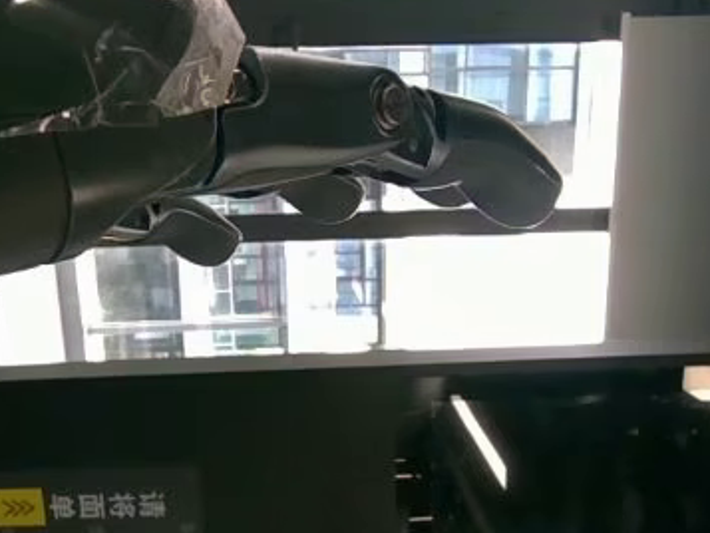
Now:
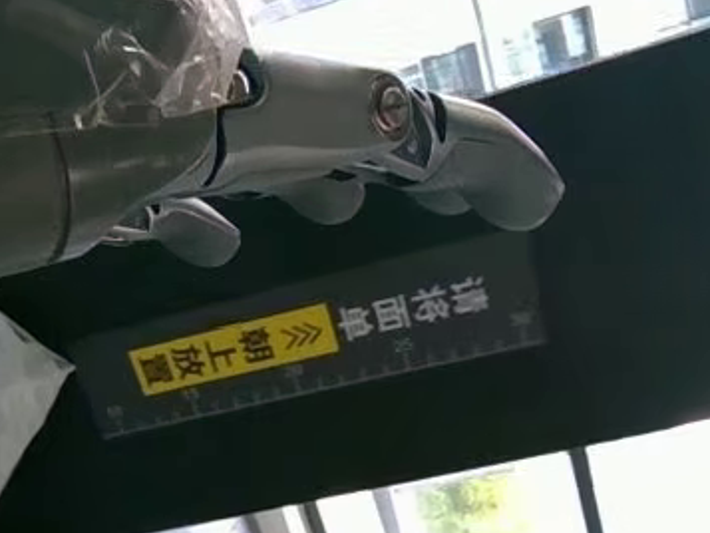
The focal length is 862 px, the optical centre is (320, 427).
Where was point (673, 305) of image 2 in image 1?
out of view
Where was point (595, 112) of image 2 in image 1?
[260, 401]
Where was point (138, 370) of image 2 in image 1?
out of view
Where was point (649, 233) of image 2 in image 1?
[285, 488]
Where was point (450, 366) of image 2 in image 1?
out of view
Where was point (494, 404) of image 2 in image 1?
out of view
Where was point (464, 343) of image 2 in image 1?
out of view
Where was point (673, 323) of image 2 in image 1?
out of view
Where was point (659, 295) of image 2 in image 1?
[286, 531]
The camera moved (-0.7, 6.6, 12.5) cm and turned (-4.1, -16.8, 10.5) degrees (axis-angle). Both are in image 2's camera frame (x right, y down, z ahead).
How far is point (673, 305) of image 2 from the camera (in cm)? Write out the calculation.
Match in image 1: out of view, so can't triangulate
Estimated depth ≈ 33.8 cm
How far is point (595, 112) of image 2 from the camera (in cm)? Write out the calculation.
Match in image 1: (260, 401)
Lens distortion: small
With the camera's turn undone = (260, 401) rotated by (4.1, 16.8, -10.5) degrees = (505, 326)
Shift in y = 326 − 112 = 214 px
Pixels from centre = 326 − 427 = -101 px
Depth = (focal length × move down − pixels from centre × move ahead) ÷ shift = (862 × 6.6 − (-101) × 12.5) ÷ 214 = (5689.2 − (-1262.5)) ÷ 214 = 6951.7 ÷ 214 = 32.5 cm
